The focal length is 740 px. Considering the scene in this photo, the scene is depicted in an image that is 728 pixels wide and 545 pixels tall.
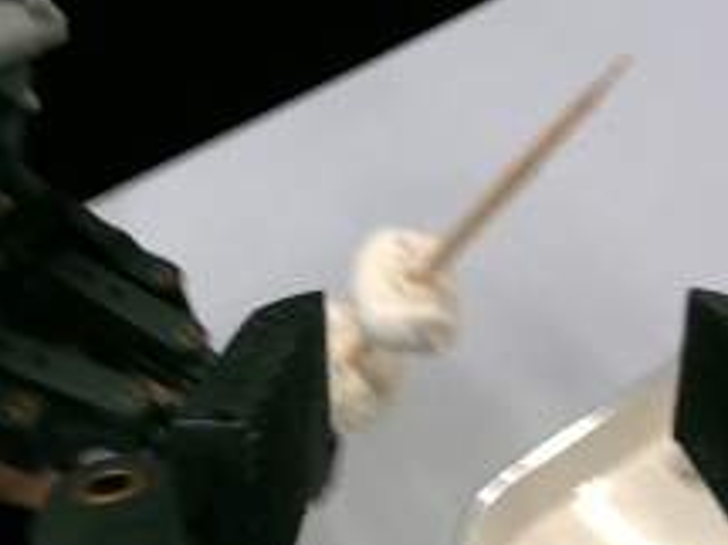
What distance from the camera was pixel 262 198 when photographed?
40.0cm

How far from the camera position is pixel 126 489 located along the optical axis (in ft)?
0.227

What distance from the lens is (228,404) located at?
0.246 ft

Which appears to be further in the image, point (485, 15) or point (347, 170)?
point (485, 15)

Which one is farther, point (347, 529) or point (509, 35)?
point (509, 35)

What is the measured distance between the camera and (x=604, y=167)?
12.52 inches

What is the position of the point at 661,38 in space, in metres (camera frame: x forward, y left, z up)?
(0.380, -0.159, 0.124)

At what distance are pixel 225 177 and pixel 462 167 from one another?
14.6cm

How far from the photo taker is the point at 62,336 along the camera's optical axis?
19.7 cm

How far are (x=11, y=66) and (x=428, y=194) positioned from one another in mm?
213

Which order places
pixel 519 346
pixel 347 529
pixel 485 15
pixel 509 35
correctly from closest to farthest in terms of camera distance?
pixel 347 529, pixel 519 346, pixel 509 35, pixel 485 15

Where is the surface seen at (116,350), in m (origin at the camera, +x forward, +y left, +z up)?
(0.192, 0.062, -0.020)

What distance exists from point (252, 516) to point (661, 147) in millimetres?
292

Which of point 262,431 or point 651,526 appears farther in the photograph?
point 651,526

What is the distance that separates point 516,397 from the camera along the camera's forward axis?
0.800 feet

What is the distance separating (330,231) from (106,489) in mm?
288

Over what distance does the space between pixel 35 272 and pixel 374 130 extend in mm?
252

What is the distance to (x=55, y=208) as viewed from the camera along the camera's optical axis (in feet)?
0.649

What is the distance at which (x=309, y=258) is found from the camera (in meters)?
0.344

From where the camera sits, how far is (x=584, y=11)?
0.433 m

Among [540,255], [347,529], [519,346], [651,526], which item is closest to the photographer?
[651,526]

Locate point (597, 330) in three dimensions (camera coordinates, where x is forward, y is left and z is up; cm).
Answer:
(25.2, -8.3, -2.0)

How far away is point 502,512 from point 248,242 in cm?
21.2
